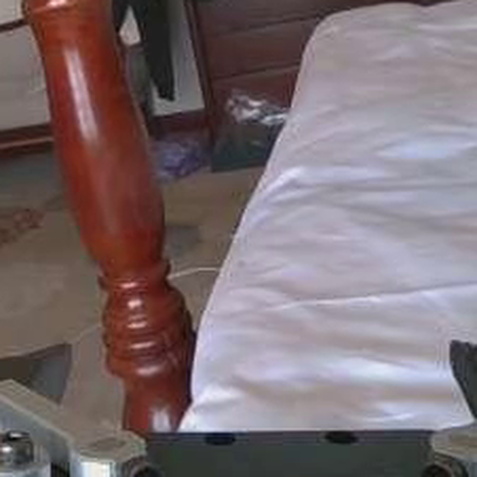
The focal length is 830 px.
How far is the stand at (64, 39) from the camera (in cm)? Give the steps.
True size ≈ 7.7 cm
Edges: (36, 46), (114, 27)
Apparent size = √((114 − 36)² + (46 − 27)²) = 80 px
Distance = focal length × true size / apparent size = 830 × 7.7 / 80 = 79.9 cm
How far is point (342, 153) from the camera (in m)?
0.821
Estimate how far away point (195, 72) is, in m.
3.714
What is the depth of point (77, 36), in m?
0.797
